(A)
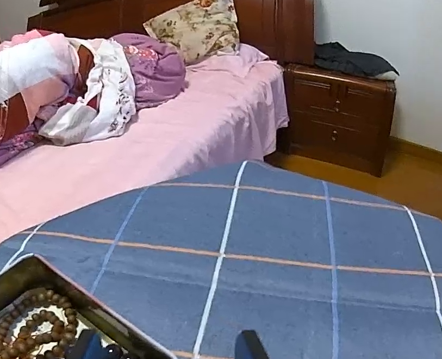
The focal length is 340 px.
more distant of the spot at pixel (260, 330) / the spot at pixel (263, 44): the spot at pixel (263, 44)
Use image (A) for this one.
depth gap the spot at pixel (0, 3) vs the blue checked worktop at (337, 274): 201 cm
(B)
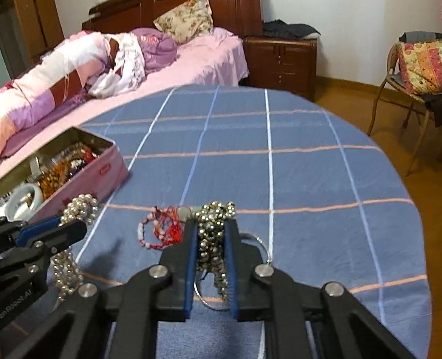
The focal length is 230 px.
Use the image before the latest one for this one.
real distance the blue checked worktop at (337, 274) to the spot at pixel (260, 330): 8 cm
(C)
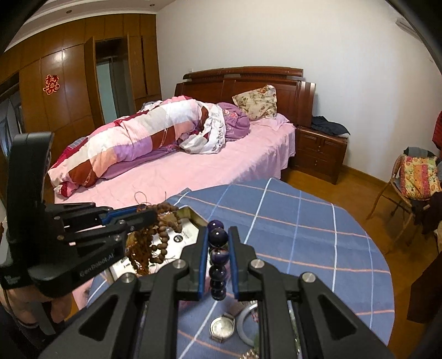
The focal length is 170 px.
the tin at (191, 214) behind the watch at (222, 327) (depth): 16 cm
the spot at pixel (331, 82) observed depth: 119 cm
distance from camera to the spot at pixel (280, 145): 119 cm
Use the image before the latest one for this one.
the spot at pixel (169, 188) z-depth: 26 cm
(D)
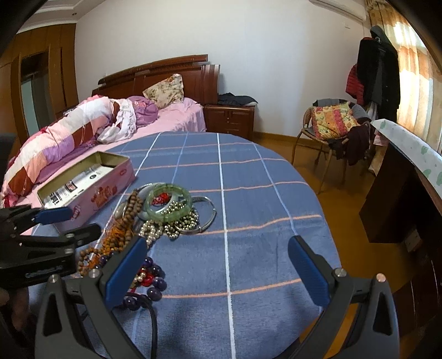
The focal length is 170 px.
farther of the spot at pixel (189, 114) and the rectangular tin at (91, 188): the spot at pixel (189, 114)
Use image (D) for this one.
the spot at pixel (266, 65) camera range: 151 cm
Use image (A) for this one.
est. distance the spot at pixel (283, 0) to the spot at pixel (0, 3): 245 cm
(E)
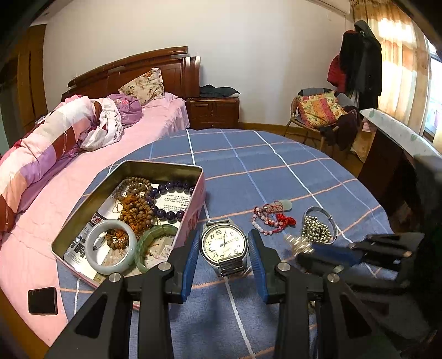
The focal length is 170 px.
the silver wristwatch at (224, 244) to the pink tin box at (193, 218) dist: 9 cm
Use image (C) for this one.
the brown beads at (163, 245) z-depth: 18 cm
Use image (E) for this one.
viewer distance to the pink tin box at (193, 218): 20 cm
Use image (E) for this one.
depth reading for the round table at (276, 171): 32 cm
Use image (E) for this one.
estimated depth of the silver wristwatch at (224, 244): 12 cm
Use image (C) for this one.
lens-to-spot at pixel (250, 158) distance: 94 cm
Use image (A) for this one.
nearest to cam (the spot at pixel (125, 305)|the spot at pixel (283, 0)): the spot at pixel (125, 305)
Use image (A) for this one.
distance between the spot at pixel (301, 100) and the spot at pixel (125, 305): 147 cm
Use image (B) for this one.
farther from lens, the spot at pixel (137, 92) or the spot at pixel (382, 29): the spot at pixel (382, 29)
